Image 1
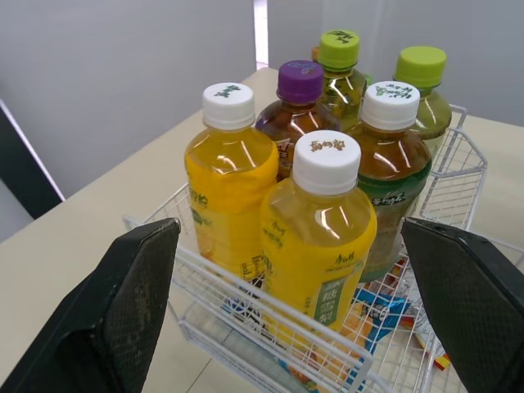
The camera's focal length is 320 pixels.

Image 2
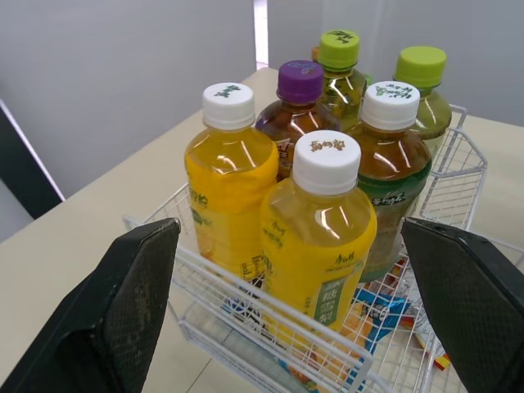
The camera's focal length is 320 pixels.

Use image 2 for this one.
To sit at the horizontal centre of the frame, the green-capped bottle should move left.
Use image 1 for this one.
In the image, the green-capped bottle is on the right.
